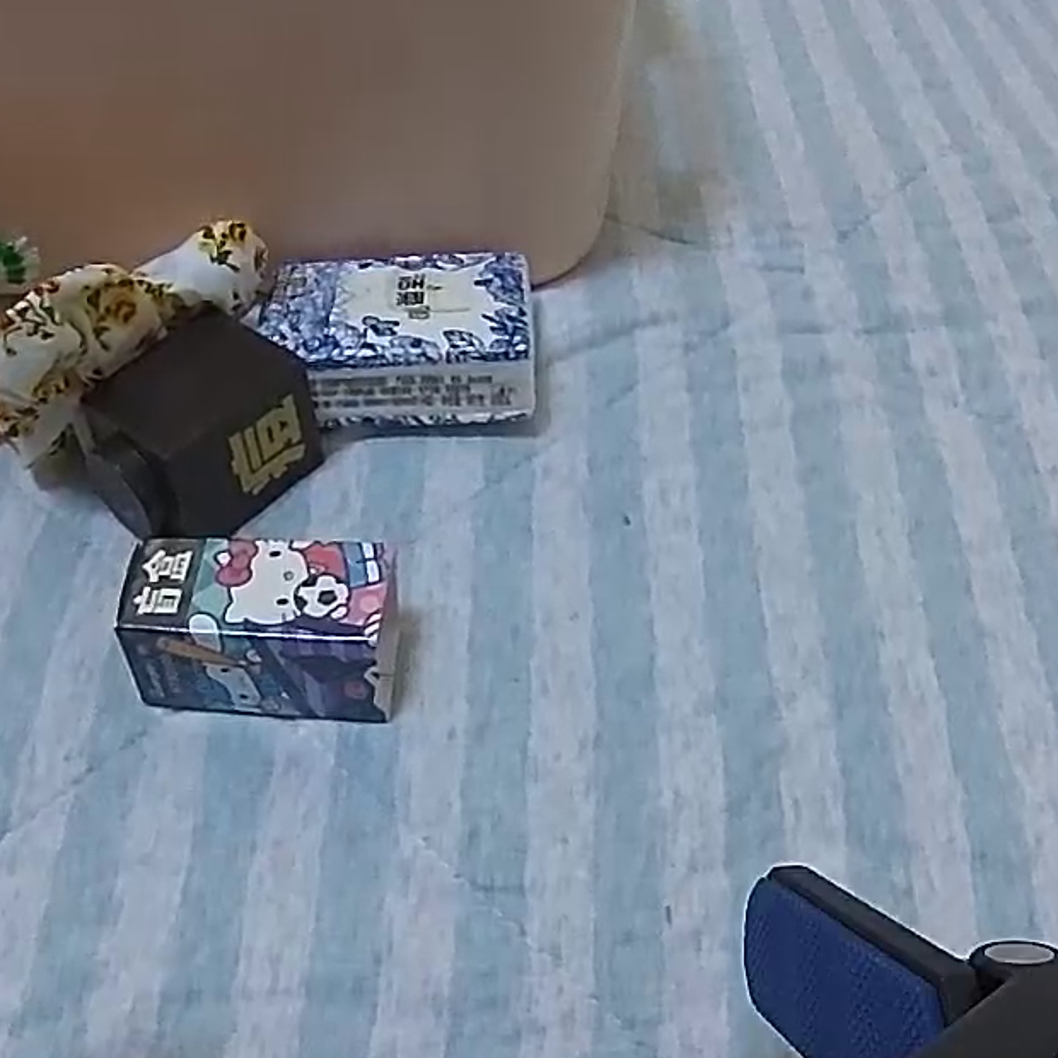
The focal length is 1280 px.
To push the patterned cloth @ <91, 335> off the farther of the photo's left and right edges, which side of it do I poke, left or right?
Left.
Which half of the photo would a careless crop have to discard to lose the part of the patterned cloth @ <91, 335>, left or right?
Left.
